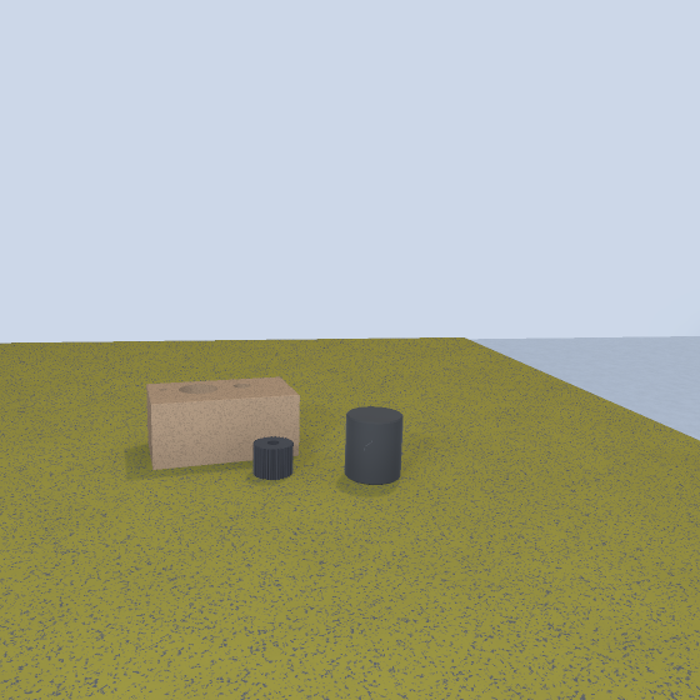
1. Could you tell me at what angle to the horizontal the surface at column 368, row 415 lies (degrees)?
1
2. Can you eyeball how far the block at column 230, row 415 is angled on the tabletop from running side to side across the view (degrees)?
20
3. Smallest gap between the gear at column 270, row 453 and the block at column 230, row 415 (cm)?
1.5
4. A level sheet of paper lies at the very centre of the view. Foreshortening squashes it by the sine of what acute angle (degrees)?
11
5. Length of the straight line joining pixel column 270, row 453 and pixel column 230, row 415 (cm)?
5.1
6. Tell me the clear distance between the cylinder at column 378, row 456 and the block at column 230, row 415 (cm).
4.7
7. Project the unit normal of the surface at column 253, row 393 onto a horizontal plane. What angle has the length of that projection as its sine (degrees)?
1
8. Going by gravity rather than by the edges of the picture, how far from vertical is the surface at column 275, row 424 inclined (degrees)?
0
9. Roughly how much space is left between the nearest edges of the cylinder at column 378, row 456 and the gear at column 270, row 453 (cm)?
3.8
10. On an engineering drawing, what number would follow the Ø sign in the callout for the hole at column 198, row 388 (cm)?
3.1
